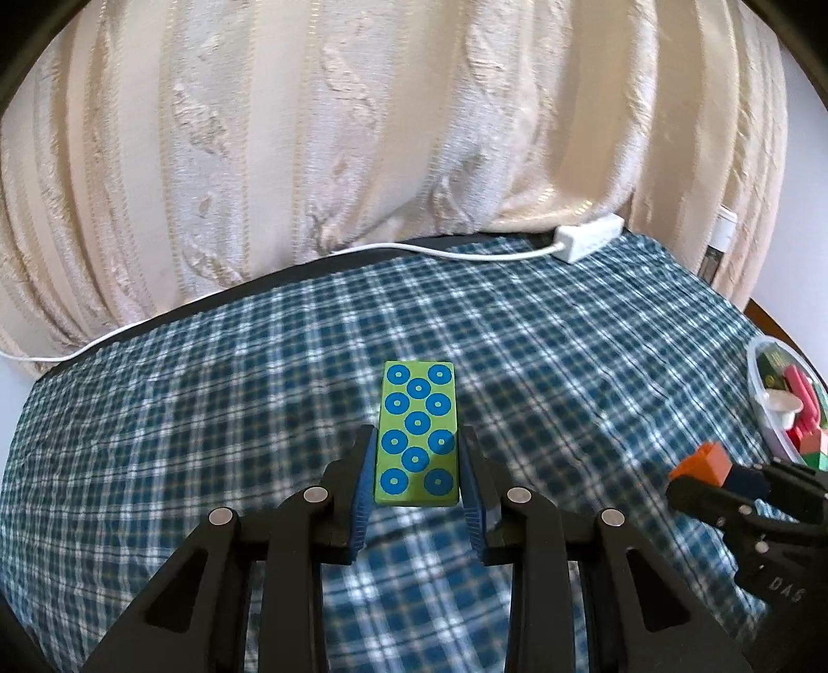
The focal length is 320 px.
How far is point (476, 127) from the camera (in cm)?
26.3
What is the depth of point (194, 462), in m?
0.190
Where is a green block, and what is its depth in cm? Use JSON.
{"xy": [418, 412], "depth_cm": 12.1}
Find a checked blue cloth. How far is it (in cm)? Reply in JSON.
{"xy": [596, 370], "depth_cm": 24.2}
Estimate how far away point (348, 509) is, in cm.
7.5
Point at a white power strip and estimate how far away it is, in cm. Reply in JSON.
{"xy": [582, 239], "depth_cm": 36.4}
